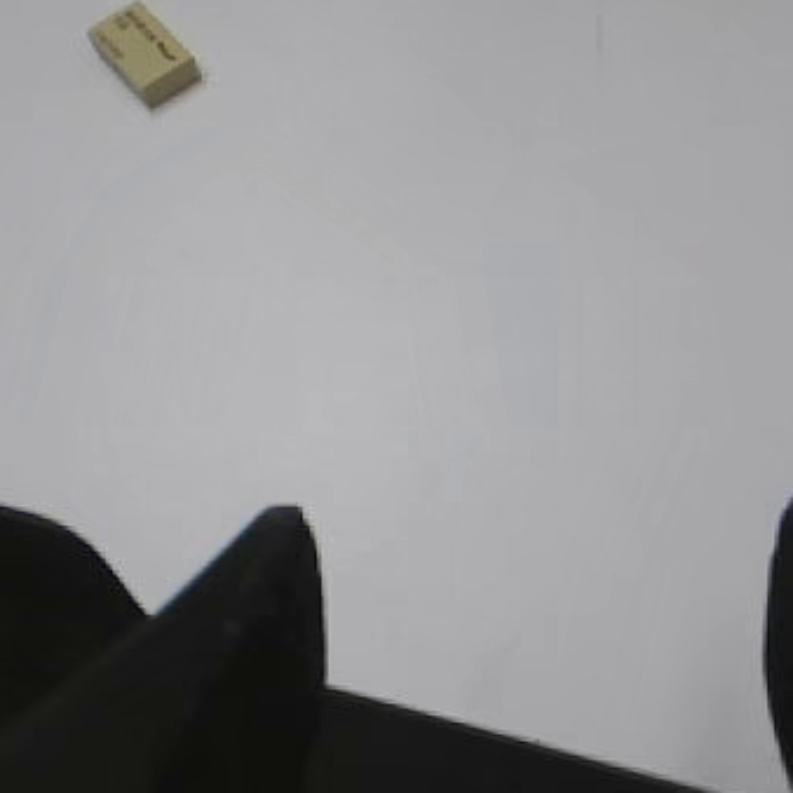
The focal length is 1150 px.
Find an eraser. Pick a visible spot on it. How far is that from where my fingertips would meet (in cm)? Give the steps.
Where the fingertips would meet: at (551, 588), depth ≈ 12.1 cm
Eraser: at (139, 48), depth ≈ 37.9 cm
Ahead = object depth - fingertip depth = 37.9 - 12.1 = 25.8 cm
Right of the fingertips ≈ -13.7 cm
Down from the fingertips ≈ -12.3 cm
Distance = √(ahead² + right² + down²) = √(25.8² + (-13.7)² + (-12.3)²) = 31.7 cm
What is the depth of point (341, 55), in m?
0.39
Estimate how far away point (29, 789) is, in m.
0.07
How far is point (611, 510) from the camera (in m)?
0.33
